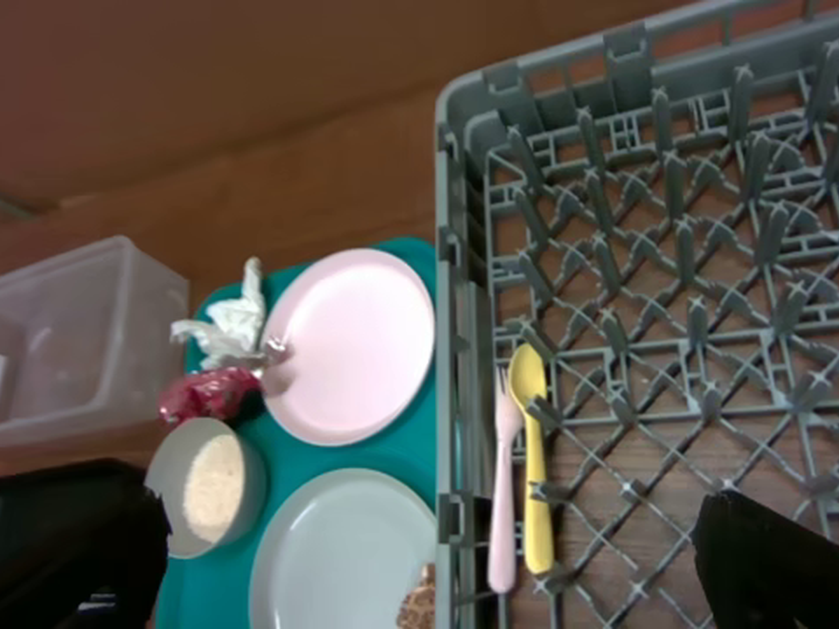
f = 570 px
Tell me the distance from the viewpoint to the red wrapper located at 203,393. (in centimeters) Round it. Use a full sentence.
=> Measured from the camera, the red wrapper located at 203,393 is 50 centimeters away.
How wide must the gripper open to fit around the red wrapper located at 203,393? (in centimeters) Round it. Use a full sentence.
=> In reality, the red wrapper located at 203,393 is 4 centimeters wide.
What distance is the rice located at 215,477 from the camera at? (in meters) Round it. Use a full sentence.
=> From where the picture was taken, the rice located at 215,477 is about 0.54 meters away.
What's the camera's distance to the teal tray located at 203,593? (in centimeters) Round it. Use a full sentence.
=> Seen from the camera, the teal tray located at 203,593 lies at a depth of 51 centimeters.
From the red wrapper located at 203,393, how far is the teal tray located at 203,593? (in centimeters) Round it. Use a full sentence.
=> The distance from the red wrapper located at 203,393 to the teal tray located at 203,593 is 18 centimeters.
